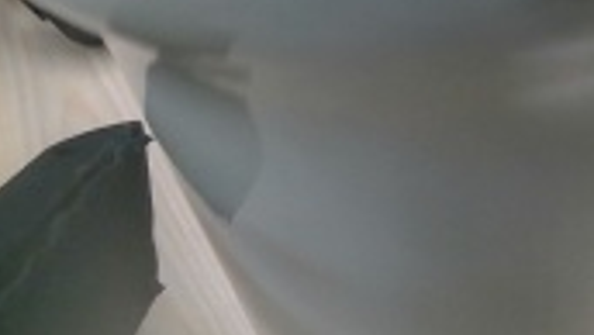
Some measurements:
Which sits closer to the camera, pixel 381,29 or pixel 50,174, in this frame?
Pixel 381,29.
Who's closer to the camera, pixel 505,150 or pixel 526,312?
Pixel 505,150.
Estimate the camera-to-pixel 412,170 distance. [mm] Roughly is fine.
About 67 mm.
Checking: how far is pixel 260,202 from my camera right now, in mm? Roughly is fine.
About 78 mm.
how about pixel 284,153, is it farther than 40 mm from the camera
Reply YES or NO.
YES.
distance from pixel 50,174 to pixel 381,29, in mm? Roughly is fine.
About 48 mm.
